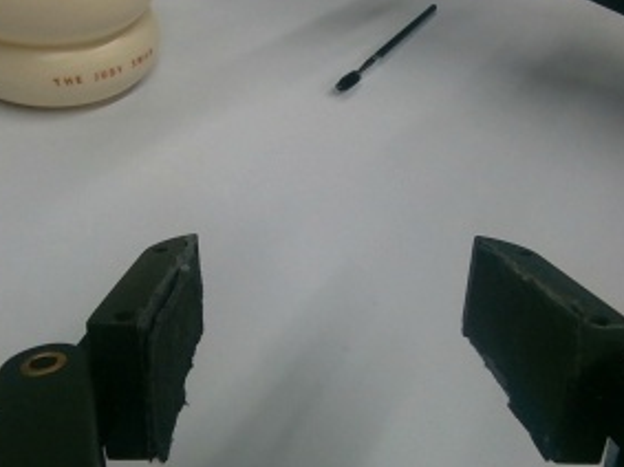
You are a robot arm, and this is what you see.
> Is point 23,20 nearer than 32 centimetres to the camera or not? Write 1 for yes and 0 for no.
1
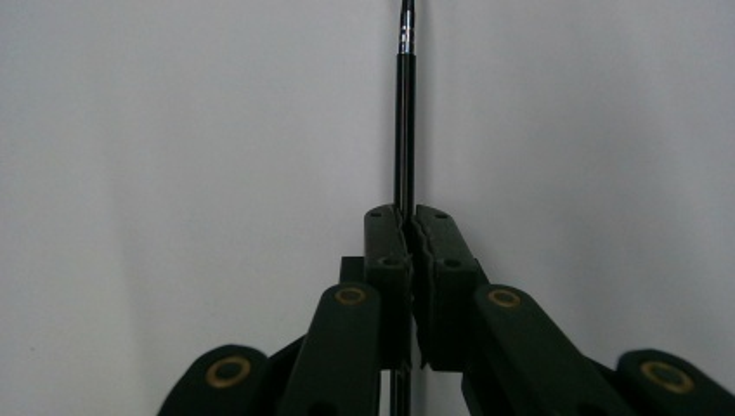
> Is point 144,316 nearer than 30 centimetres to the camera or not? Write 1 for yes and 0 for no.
1
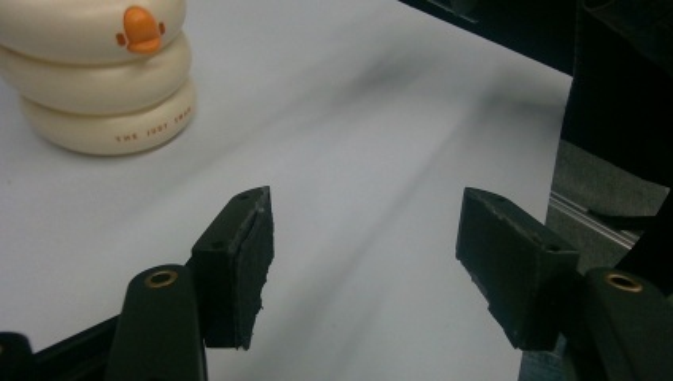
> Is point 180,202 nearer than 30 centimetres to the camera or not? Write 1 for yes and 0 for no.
1
